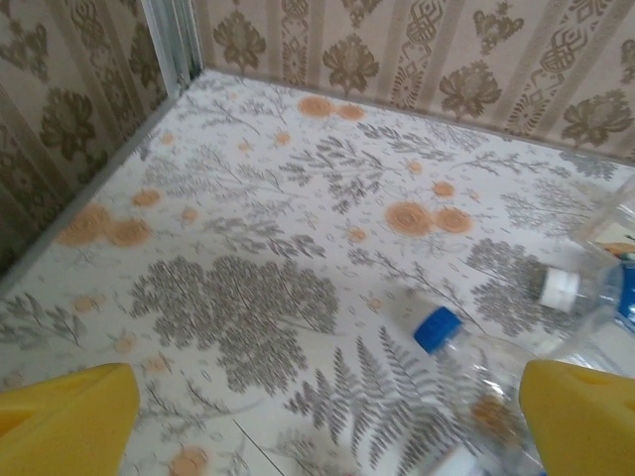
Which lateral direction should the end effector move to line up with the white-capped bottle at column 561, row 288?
right
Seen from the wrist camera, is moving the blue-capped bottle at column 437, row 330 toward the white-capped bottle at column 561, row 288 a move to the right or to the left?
right
